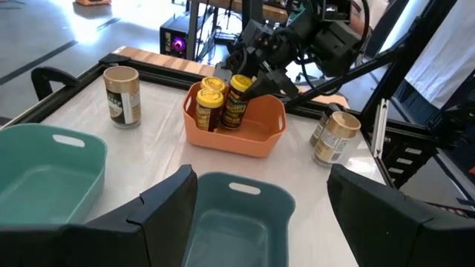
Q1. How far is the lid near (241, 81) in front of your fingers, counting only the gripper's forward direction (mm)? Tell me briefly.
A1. Roughly 388 mm.

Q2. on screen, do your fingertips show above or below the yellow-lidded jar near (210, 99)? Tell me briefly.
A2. In the image, the fingertips are below the yellow-lidded jar near (210, 99).

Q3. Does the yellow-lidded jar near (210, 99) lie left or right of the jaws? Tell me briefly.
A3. Left, that's it.

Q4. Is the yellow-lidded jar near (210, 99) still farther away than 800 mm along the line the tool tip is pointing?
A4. no

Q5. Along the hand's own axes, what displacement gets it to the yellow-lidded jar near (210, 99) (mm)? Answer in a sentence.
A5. The gripper should go 64 mm to the left, 31 mm down and 332 mm forward.

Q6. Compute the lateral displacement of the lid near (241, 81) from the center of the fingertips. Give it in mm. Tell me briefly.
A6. Something like 8 mm to the left.

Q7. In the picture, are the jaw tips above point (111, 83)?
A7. No.

